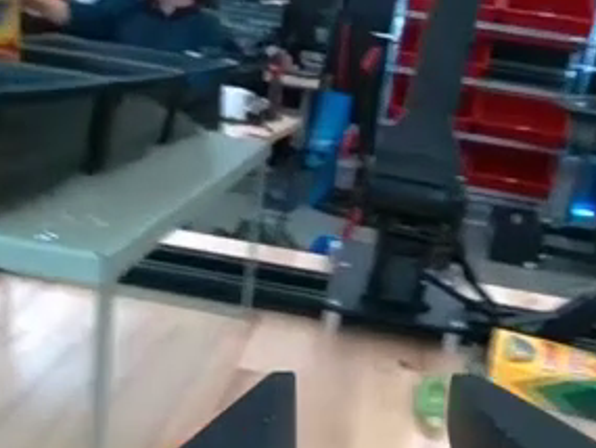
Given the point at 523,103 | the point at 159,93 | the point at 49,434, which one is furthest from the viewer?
the point at 523,103

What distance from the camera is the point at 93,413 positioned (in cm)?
27.9

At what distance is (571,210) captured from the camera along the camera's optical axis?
368.3 cm

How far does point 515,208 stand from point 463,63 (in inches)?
122.80

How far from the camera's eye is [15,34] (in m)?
0.413

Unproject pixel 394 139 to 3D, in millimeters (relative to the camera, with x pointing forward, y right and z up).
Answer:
(567, 80, 69)

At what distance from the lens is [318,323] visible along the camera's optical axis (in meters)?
0.598

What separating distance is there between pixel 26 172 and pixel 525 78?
12.571 feet

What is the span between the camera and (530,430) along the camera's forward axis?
0.259 ft

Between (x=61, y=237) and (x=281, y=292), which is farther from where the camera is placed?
(x=281, y=292)

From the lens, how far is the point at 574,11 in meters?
3.753

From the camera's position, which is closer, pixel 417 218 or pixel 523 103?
pixel 417 218

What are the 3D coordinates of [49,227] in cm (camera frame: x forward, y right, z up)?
(28.1, -10.2, -0.2)

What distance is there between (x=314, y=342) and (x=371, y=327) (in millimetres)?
65

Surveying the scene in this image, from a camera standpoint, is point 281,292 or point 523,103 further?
point 523,103

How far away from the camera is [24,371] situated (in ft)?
1.494

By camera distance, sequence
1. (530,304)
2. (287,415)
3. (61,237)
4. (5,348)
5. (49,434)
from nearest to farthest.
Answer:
(287,415) < (61,237) < (49,434) < (5,348) < (530,304)

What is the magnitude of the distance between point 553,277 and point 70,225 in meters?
3.394

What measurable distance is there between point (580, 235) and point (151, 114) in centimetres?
361.8

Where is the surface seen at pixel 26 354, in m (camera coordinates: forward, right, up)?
(0.478, -0.193, -0.093)

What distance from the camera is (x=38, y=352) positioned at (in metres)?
0.484

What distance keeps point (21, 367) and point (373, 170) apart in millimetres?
306

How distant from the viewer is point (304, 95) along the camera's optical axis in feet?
11.966
